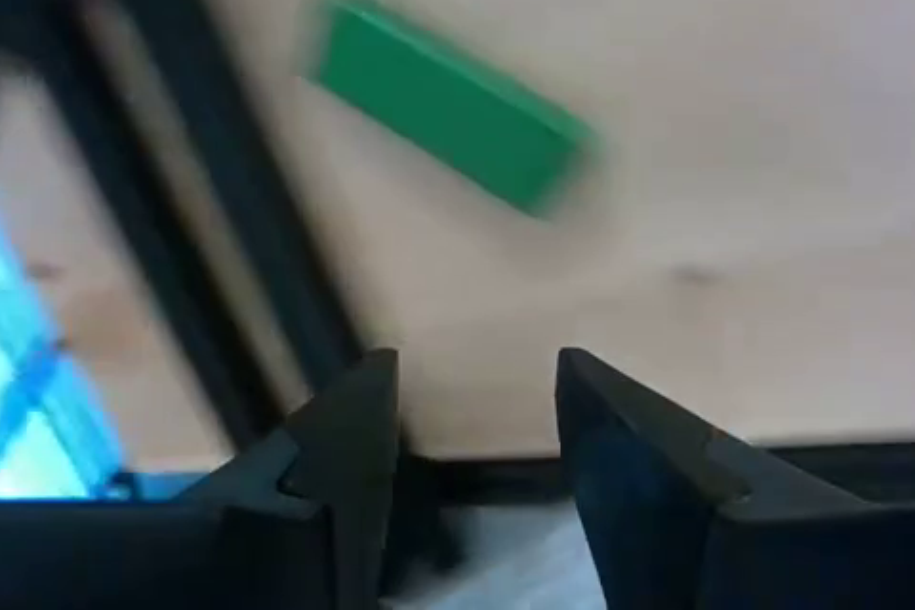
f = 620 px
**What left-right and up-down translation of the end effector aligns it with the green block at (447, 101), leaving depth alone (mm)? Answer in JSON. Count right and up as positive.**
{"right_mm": -5, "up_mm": 42}

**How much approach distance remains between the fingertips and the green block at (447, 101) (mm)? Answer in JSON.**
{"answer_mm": 77}

